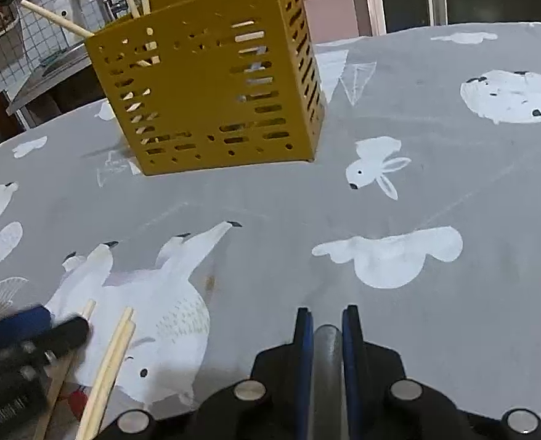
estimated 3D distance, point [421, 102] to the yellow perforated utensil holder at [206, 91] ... 168 millimeters
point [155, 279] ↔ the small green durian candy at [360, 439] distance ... small green durian candy not visible
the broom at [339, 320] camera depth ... not in the image
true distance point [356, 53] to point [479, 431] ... 384 millimeters
